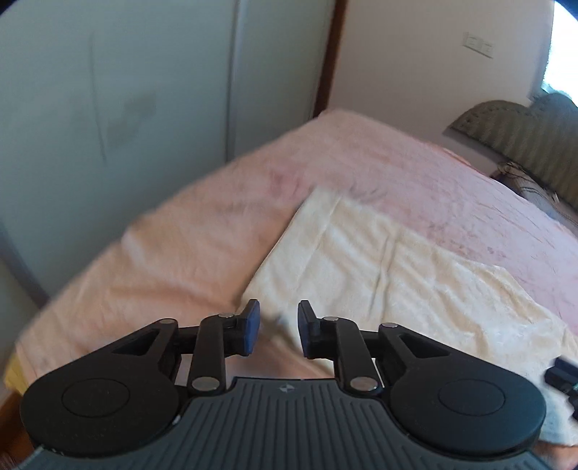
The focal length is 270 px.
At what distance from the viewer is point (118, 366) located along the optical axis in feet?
0.195

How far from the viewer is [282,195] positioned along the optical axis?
33.8cm

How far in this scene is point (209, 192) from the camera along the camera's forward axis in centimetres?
32.3

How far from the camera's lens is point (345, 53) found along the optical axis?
4.086 feet

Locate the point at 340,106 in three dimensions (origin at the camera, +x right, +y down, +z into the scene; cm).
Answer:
(32.3, -82.3, 145.8)

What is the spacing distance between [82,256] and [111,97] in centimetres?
36.7

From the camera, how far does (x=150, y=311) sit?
0.197 metres

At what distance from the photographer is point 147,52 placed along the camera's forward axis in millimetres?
426

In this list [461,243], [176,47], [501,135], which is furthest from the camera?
[501,135]

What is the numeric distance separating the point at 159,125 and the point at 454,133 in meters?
1.424

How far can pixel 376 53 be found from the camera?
1163mm

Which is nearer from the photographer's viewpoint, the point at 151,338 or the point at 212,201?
the point at 151,338

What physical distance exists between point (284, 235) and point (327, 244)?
0.044m

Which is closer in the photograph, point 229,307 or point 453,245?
point 229,307

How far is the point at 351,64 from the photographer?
4.175ft

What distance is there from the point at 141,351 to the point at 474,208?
58.0 cm

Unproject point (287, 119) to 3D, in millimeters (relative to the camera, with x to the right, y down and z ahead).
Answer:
(2, -608, 1229)

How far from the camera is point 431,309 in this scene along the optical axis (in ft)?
0.786

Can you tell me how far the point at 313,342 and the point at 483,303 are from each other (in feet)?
0.911

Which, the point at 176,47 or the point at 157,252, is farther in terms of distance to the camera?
the point at 176,47

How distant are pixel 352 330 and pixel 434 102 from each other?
1.545m

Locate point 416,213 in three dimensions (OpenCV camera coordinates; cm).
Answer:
(19.7, -4.6, 37.8)

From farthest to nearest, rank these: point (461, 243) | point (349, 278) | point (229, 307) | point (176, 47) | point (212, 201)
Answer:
1. point (176, 47)
2. point (461, 243)
3. point (212, 201)
4. point (349, 278)
5. point (229, 307)
